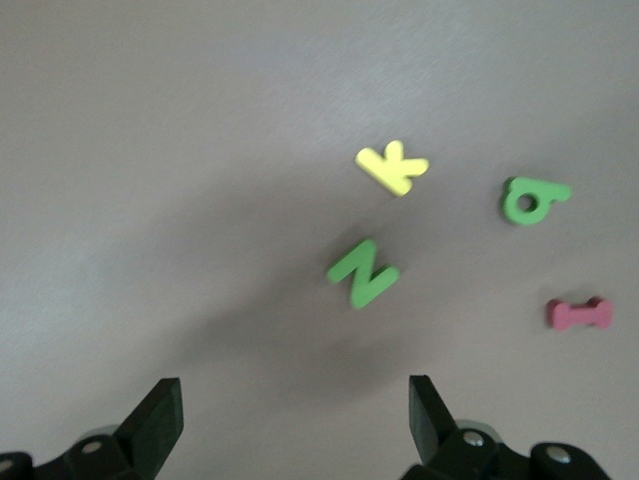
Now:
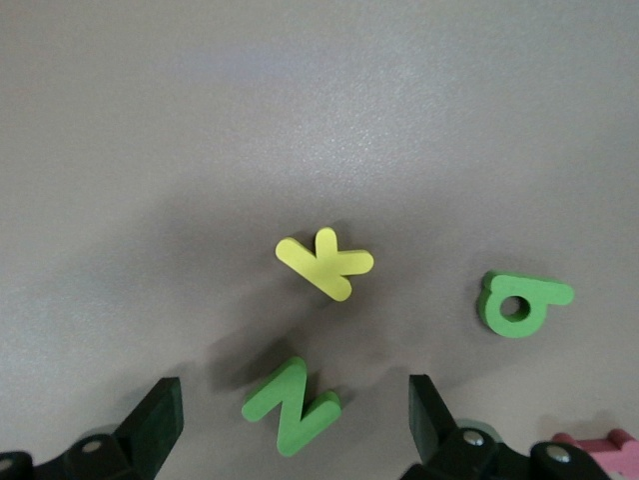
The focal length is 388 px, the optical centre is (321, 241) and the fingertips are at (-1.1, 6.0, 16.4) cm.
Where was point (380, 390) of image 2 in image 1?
[428, 263]
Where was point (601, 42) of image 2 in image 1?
out of view
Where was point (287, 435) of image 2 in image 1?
[358, 292]
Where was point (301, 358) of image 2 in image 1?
[370, 238]
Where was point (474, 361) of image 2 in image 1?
[495, 242]
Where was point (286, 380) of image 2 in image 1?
[359, 253]
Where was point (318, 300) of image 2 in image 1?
[384, 196]
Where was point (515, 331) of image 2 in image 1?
[526, 219]
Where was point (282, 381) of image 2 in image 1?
[356, 253]
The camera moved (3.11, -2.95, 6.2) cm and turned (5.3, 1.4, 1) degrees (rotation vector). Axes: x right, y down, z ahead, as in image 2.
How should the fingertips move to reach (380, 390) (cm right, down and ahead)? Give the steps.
In image 1: (428, 263)
Lens distortion: small
With the camera's turn undone = (428, 263) rotated by (-5.3, -1.4, -1) degrees = (419, 297)
Shift in y = 297 − 390 = -93 px
Pixels from centre = 297 − 241 = 56 px
Depth = (focal length × move down − pixels from centre × move ahead) ÷ shift = (388 × (-2.95) − 56 × 6.2) ÷ (-93) = (-1144.6 − 347.2) ÷ (-93) = -1491.8 ÷ (-93) = 16.0 cm
Right of the camera = (x − centre x) × depth ÷ focal length = (380 − 321) × 16.0 ÷ 388 = 2.4 cm
Down from the camera = (y − centre y) × depth ÷ focal length = (390 − 241) × 16.0 ÷ 388 = 6.1 cm
From the fingertips = (right, down, depth) − fingertips = (2.4, 6.1, 16.0) − (-1.1, 6.0, 16.4) = (3.5, 0.1, -0.4) cm
Is that point where the fingertips would close? maybe
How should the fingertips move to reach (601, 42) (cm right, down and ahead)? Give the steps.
In image 1: out of view, so can't triangulate
Depth by eye ≈ 14.4 cm
Right of the camera ≈ 10.5 cm
Down from the camera ≈ -7.5 cm
From the fingertips = (right, down, depth) − fingertips = (10.5, -7.5, 14.4) − (-1.1, 6.0, 16.4) = (11.6, -13.5, -2.0) cm
Is that point where the fingertips would close? no
